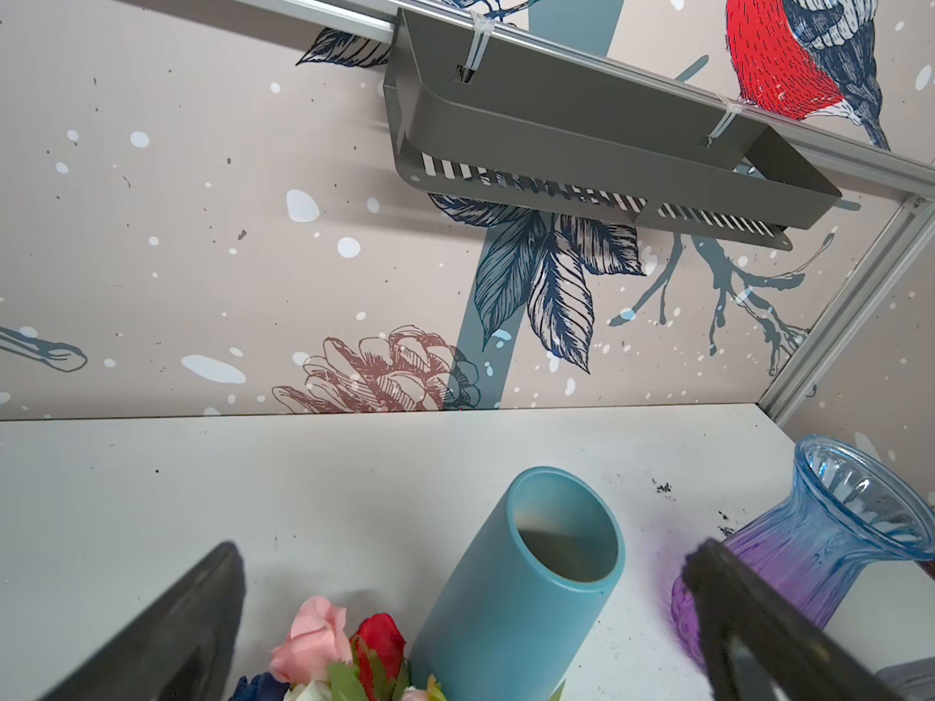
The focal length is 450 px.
**Question:** Which way would a fan aimed from the teal cylinder vase near x=537, y=574 at the pink flower near x=318, y=646 push the air, left or right as seen by the camera?
**Answer:** left

**Question:** A lid slides in horizontally and hides the teal cylinder vase near x=537, y=574 only after hiding the pink flower near x=318, y=646. From which side of the image does it enter: left or right?
**Answer:** left

